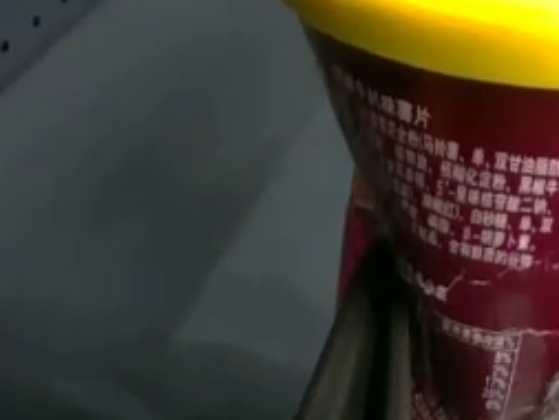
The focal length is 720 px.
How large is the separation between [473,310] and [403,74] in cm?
3.5

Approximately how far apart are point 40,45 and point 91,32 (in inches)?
1.17

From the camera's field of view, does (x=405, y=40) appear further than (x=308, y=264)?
No

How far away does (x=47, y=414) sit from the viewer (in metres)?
0.271

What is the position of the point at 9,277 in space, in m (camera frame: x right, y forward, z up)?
(-0.104, 0.318, -0.028)

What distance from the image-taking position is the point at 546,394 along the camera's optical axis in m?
0.105

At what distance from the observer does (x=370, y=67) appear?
0.244ft

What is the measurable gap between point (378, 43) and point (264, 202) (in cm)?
27.3

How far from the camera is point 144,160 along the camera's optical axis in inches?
14.39

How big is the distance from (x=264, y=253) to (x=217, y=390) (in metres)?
0.068

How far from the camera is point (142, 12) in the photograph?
459mm

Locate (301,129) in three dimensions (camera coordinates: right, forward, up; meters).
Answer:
(0.012, 0.376, 0.039)

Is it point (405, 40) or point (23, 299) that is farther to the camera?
point (23, 299)

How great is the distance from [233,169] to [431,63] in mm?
294

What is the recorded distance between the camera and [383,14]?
66 millimetres

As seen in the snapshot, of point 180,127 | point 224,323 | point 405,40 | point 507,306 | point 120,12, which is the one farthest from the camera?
point 120,12

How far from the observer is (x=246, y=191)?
0.346 m

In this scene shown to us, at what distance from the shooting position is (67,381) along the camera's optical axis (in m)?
0.280

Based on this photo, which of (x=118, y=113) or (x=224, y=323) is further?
(x=118, y=113)

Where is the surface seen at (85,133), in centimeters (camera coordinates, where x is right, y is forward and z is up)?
(-8.9, 38.1, 3.4)

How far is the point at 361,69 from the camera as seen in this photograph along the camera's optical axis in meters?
0.075

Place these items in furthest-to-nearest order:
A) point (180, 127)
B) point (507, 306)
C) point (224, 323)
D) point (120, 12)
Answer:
point (120, 12) → point (180, 127) → point (224, 323) → point (507, 306)
